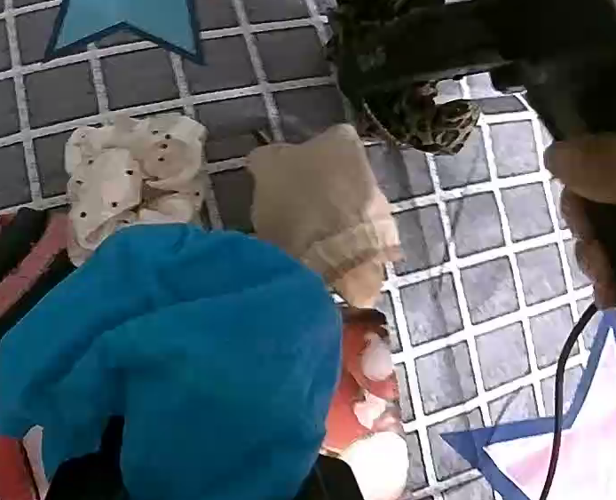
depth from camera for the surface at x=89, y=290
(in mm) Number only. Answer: 92
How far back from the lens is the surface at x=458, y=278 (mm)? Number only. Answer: 299
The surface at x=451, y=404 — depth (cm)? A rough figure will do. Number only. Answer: 29
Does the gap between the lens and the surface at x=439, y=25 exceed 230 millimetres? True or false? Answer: false
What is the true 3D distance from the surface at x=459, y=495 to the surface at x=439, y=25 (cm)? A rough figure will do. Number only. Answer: 24
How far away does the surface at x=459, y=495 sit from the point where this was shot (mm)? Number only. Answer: 279
